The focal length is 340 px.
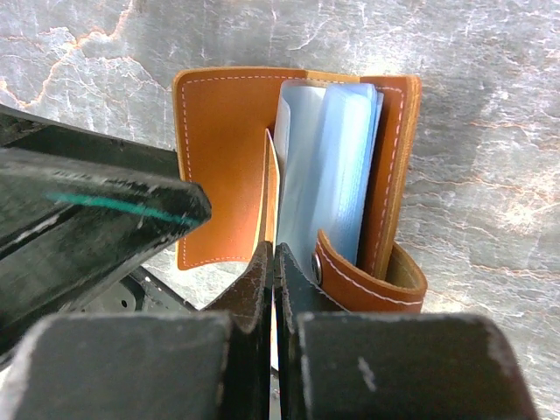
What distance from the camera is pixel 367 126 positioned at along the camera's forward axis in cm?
11.0

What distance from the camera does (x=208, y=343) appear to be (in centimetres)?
3.3

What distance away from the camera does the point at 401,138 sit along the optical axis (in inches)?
4.18

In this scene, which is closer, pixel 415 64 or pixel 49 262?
pixel 49 262

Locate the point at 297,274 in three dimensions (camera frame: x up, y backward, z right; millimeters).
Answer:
(-20, -108, 6)

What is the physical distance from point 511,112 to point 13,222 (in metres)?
0.160

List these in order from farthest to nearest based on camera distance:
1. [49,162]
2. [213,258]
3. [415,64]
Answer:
1. [213,258]
2. [415,64]
3. [49,162]

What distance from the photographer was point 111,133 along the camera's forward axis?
0.730 feet

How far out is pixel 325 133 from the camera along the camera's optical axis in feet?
0.403

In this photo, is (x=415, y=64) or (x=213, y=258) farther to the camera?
(x=213, y=258)

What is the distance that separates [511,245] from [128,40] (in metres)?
0.221

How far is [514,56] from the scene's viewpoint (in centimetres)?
11.9

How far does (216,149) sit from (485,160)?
10.7 cm

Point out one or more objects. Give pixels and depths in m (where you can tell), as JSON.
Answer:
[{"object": "brown leather card holder", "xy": [220, 166], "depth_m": 0.150}, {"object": "yellow credit card", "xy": [270, 178]}]

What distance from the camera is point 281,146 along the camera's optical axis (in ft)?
0.463

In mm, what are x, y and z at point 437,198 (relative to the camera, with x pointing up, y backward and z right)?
(5, -142, 67)

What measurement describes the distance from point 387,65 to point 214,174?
8.5 cm

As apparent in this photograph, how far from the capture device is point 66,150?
4.99 inches
